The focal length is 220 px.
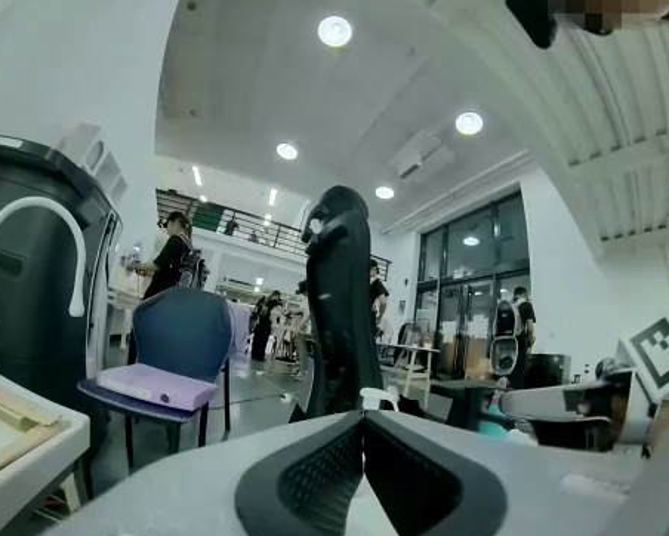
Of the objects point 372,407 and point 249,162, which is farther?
point 249,162

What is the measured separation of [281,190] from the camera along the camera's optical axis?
21.004 ft

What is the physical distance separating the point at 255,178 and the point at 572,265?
7.423m

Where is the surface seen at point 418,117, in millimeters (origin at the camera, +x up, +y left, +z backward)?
(3182, -1620, -4098)

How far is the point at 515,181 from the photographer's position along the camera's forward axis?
3.859 meters

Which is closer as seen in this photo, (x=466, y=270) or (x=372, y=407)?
(x=372, y=407)

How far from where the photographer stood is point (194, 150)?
528.9 cm

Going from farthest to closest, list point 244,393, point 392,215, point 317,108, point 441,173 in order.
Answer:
point 392,215
point 441,173
point 317,108
point 244,393

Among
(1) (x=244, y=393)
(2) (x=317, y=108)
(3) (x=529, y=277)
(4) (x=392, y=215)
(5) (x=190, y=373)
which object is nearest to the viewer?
(5) (x=190, y=373)

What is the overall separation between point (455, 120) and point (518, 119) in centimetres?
354.5

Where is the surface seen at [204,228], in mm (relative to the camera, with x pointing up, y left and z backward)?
(1038, 3241, -5370)

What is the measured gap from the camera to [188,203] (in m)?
5.379

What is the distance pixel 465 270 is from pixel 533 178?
101.76 inches

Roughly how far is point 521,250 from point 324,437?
5.279 meters

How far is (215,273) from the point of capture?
5214 millimetres

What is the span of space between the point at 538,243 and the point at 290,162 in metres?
5.880

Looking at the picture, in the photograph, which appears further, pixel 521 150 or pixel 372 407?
pixel 521 150

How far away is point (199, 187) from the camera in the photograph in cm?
557.1

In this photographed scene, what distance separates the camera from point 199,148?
5.267 m

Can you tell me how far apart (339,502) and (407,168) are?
555.4 centimetres

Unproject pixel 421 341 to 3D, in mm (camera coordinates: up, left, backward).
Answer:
(-1807, -2144, -5071)

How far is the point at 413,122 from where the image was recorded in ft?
13.778

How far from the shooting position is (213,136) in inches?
196.18
